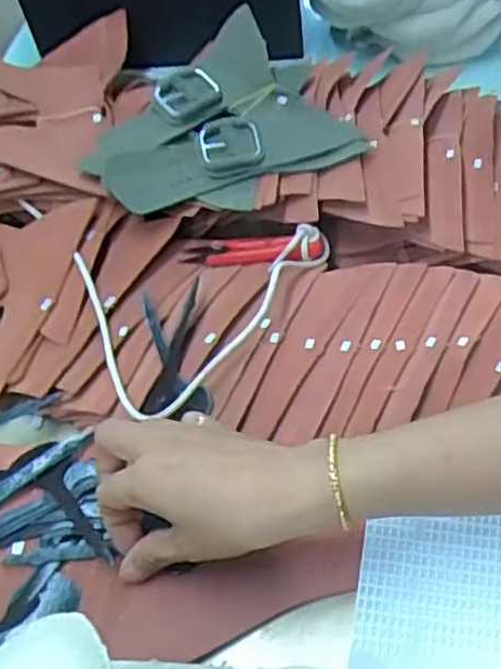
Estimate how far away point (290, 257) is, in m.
0.494
